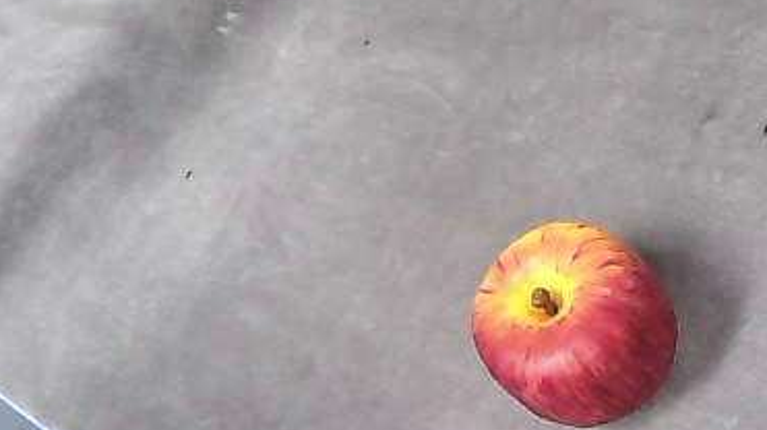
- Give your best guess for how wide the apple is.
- Looks like 7.5 cm.
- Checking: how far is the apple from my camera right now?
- That's 31.7 cm.
